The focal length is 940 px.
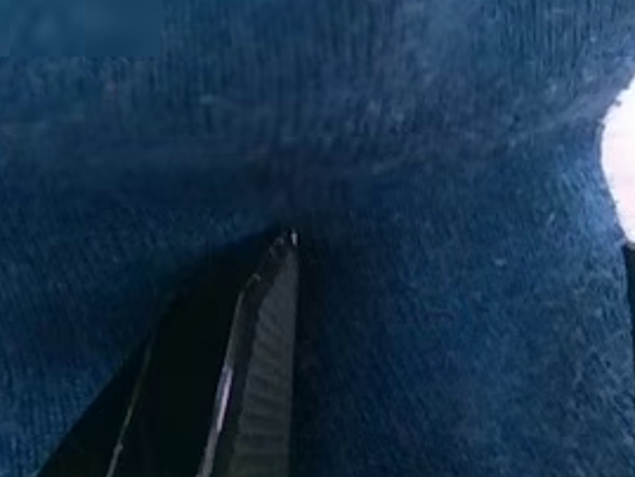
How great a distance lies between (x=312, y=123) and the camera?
0.261 feet

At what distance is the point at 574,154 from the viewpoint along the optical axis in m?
0.096

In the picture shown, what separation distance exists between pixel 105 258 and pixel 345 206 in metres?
0.023

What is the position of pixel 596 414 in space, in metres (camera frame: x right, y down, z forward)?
(0.028, 0.018, 0.094)

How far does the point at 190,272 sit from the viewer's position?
0.090 meters

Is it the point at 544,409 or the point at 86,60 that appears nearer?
the point at 86,60

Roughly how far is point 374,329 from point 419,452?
0.013m

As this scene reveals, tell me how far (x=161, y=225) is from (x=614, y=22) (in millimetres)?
45

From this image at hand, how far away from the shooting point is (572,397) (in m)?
0.094

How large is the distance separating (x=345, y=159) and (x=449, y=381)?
0.025m

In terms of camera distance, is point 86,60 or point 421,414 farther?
point 421,414

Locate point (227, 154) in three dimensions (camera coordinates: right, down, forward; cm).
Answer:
(-0.8, -0.7, 8.1)

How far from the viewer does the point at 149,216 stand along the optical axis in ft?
0.280

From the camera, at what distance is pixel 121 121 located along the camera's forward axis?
0.247 feet

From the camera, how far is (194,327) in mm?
76

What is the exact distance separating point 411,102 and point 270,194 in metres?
0.016

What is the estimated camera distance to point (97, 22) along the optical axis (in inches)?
2.73

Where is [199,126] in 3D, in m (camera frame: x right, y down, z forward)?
(-0.010, -0.009, 0.077)

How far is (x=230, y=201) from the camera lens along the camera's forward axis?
8.7cm
